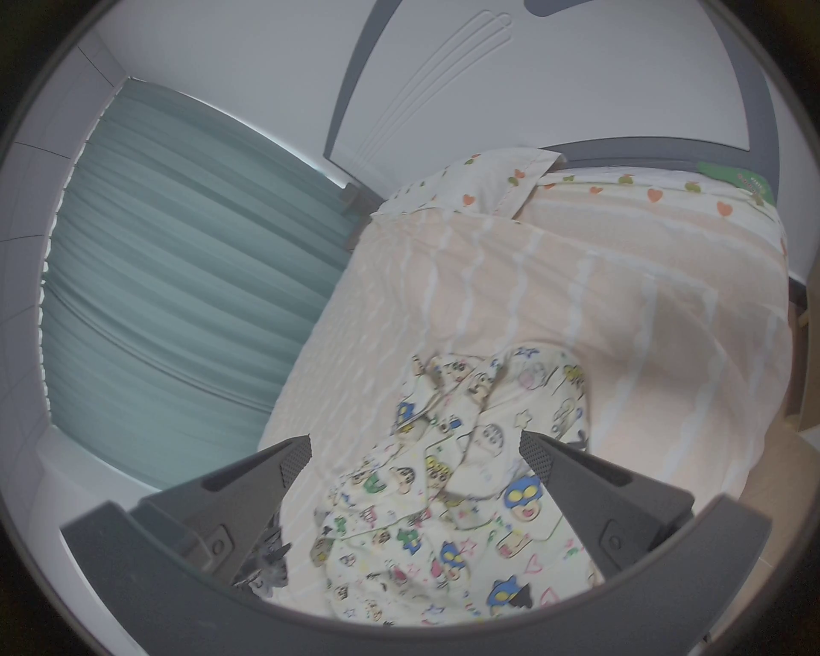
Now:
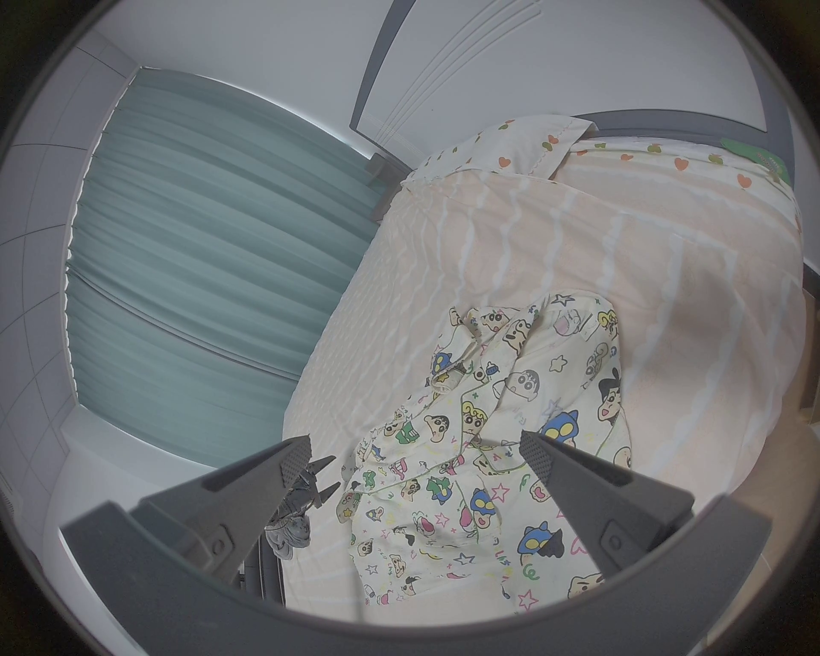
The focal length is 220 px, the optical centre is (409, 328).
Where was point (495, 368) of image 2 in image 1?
[458, 421]
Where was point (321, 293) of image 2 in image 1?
[294, 322]
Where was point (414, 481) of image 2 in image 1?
[384, 530]
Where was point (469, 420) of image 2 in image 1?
[434, 475]
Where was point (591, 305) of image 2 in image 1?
[557, 358]
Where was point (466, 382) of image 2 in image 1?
[430, 434]
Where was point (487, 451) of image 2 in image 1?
[453, 507]
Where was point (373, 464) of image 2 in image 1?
[344, 510]
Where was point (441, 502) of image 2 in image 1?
[412, 552]
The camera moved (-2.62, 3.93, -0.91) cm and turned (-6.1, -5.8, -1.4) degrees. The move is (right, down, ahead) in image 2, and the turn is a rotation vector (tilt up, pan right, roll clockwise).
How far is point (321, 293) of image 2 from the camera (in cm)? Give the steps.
Match in image 1: (294, 322)
Lens distortion: too large to triangulate
Depth by eye ≈ 154.0 cm
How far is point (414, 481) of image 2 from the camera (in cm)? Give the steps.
Match in image 1: (384, 530)
Lens distortion: too large to triangulate
Depth by eye ≈ 32.1 cm
